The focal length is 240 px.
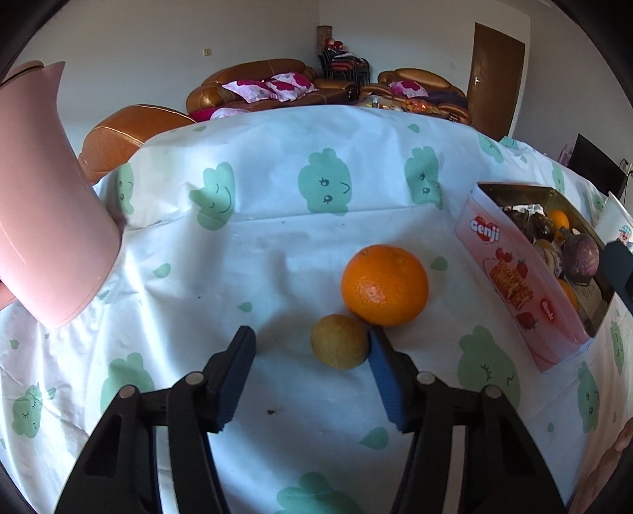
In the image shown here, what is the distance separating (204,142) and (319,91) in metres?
2.961

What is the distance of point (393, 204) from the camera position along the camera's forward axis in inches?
7.50

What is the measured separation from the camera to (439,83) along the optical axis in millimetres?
2360

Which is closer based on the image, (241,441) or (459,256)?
(241,441)

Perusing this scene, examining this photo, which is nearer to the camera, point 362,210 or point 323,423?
point 323,423

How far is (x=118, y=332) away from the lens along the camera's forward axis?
0.386ft

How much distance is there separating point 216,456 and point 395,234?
17.6 cm

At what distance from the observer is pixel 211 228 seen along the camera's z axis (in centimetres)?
17.3

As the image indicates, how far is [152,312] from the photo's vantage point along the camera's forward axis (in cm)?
12.3

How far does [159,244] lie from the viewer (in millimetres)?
154

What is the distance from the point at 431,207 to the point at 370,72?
4360mm

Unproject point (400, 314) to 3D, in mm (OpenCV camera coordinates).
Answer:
(43, 21, 109)

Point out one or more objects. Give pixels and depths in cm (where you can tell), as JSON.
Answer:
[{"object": "pink kettle", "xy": [44, 222]}, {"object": "tablecloth", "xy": [257, 257], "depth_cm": 16.2}, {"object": "small yellow fruit", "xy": [339, 347], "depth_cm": 10.5}, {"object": "large orange", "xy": [385, 290], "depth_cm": 10.8}]

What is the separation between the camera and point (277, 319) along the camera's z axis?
0.436 feet

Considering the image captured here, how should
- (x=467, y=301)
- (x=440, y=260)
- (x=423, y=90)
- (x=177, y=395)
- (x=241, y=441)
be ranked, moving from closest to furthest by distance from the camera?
1. (x=177, y=395)
2. (x=241, y=441)
3. (x=467, y=301)
4. (x=440, y=260)
5. (x=423, y=90)

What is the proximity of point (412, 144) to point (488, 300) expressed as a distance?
0.150m

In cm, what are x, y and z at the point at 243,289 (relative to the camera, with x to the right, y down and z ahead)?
(-4.0, 1.2, 14.5)

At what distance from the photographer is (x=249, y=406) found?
0.100 m
